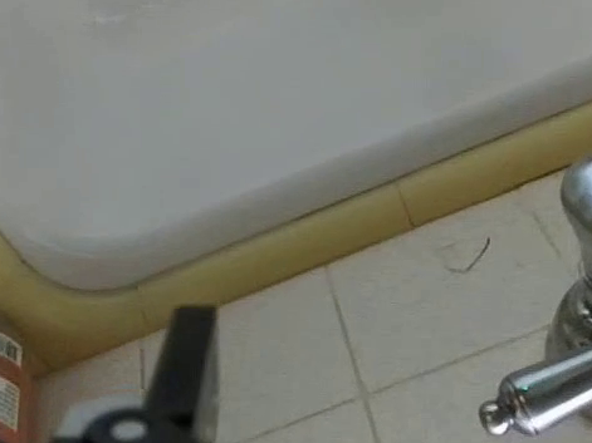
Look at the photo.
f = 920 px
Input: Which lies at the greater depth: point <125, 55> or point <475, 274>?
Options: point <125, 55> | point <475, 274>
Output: point <125, 55>
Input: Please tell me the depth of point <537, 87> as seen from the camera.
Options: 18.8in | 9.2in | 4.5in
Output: 18.8in
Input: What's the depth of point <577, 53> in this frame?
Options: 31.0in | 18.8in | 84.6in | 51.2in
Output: 18.8in
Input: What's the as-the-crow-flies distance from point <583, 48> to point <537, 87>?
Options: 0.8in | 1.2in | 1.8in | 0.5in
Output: 1.2in
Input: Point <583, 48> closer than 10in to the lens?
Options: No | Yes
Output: No
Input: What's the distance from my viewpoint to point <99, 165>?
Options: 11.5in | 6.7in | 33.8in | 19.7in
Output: 19.7in
